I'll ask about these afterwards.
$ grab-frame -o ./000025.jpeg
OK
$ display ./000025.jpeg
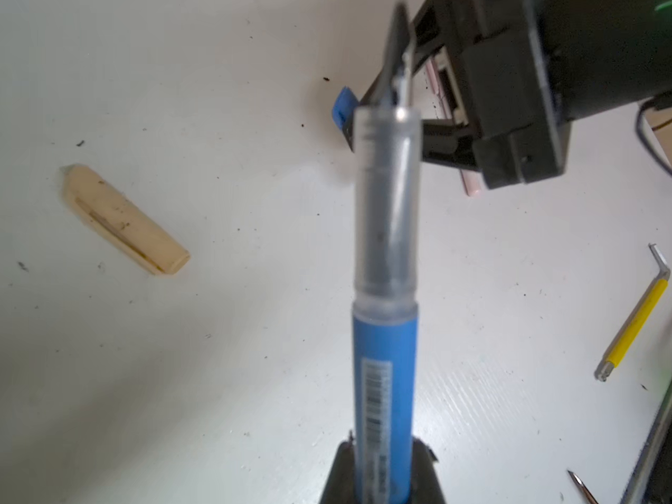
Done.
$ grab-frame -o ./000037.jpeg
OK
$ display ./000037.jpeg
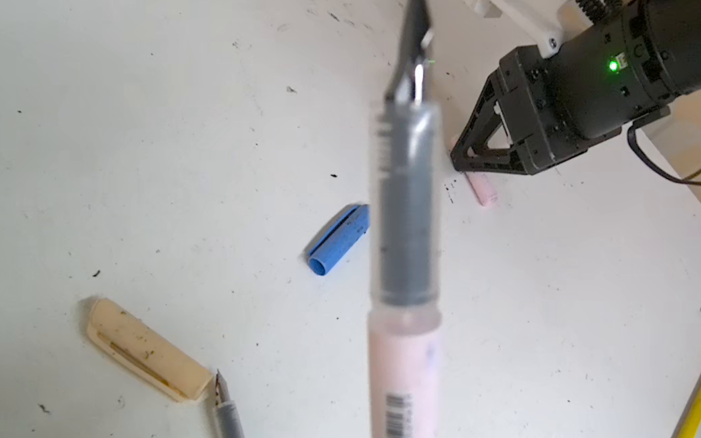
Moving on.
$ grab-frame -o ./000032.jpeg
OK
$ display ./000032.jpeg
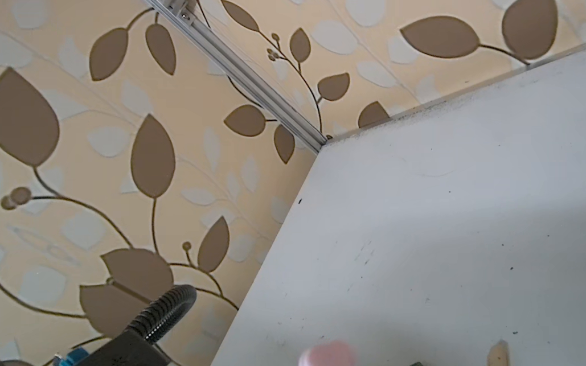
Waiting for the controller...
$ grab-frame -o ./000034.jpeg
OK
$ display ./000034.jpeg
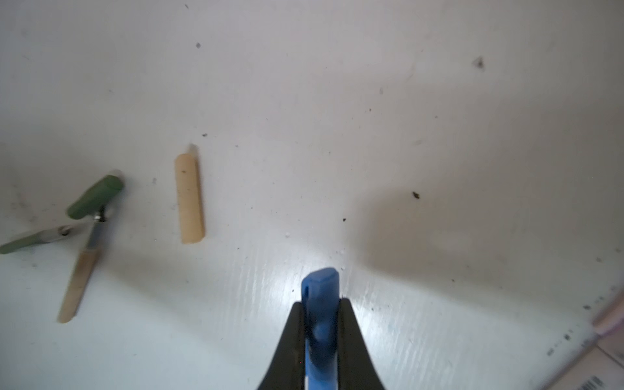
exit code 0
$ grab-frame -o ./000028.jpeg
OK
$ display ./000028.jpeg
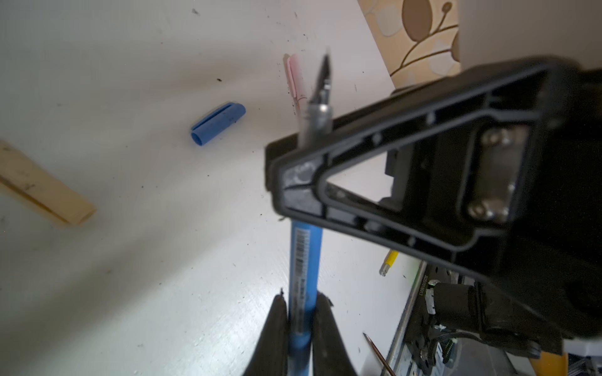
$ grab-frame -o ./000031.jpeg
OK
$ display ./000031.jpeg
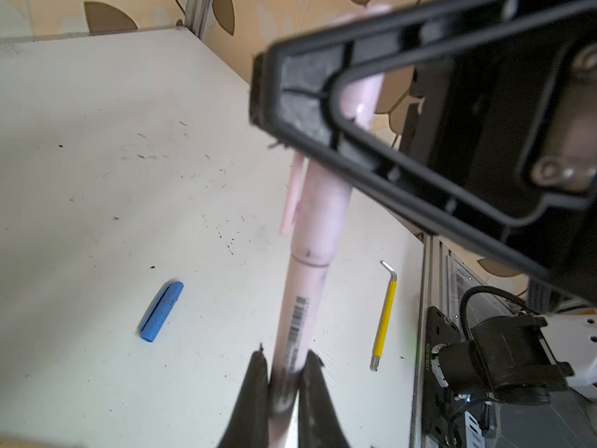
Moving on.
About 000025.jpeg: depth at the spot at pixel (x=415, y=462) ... 79 millimetres
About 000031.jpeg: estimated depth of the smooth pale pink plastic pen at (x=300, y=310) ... 72 millimetres
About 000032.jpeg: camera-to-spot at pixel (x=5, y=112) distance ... 674 millimetres
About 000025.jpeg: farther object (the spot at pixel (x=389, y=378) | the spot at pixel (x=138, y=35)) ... the spot at pixel (x=138, y=35)
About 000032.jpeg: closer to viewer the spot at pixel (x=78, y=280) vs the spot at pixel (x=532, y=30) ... the spot at pixel (x=532, y=30)
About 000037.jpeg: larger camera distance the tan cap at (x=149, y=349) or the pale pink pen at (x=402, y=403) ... the tan cap
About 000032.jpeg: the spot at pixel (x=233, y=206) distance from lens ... 848 millimetres
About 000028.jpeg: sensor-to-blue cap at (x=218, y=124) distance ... 187 millimetres
